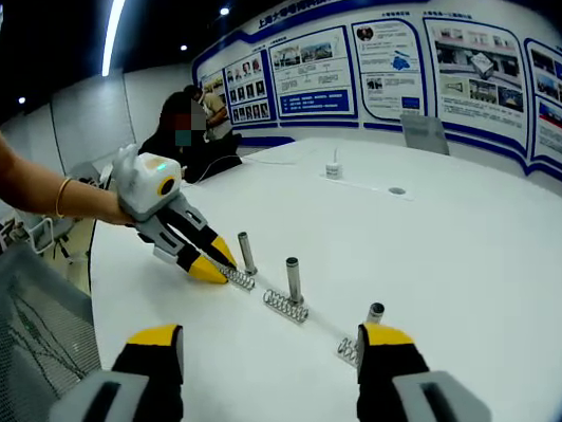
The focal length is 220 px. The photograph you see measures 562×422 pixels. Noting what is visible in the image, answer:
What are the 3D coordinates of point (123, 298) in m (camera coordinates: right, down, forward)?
(-0.223, 0.122, 0.239)

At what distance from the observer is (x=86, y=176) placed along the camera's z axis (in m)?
2.923

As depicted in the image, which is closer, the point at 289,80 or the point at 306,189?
the point at 306,189

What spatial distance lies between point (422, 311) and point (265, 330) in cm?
16.5

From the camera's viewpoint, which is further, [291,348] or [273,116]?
[273,116]

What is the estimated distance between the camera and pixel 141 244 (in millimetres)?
372

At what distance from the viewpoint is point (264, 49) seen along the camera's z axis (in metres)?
2.486

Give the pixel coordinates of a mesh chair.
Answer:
[15, 343]

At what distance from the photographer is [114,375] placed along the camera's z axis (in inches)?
1.73

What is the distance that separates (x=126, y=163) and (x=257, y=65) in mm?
3253

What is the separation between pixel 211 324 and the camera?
0.674 ft

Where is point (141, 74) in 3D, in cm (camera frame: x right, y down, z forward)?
(-284.1, -289.7, 329.4)

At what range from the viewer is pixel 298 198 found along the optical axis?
1.557ft

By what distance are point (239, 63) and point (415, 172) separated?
340.7 cm

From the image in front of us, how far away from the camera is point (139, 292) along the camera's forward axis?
0.251m

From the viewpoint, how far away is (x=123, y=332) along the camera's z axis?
0.185 metres

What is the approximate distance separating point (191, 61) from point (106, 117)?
2169 millimetres

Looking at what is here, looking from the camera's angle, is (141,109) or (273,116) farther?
(141,109)
